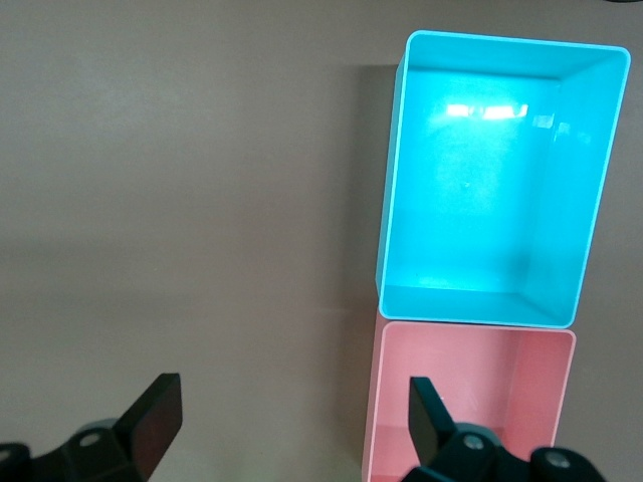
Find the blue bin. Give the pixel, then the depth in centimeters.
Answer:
[387, 231], 44.7 centimeters

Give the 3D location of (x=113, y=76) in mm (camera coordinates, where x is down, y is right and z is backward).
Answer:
(-214, -273, -498)

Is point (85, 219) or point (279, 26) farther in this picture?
point (85, 219)

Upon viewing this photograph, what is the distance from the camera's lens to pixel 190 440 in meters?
0.61

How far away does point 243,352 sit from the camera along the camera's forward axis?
578mm

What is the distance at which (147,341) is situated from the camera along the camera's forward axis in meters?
0.57

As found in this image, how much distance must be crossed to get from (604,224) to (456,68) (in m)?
0.30

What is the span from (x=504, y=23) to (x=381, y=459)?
0.65m

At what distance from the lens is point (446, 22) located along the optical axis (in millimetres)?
491

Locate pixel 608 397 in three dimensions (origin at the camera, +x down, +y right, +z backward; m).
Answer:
(0.241, 0.443, -0.600)

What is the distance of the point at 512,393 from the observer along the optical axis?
58.8 centimetres

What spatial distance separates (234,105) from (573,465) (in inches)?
19.98

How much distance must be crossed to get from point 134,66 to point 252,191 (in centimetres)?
21.7

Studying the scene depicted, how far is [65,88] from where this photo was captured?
19.68 inches

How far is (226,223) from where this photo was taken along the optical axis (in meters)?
0.54

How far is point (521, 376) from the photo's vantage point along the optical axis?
1.872 ft

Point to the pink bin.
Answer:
(472, 327)

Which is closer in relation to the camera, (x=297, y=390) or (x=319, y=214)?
(x=319, y=214)

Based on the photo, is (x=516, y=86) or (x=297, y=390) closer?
(x=516, y=86)
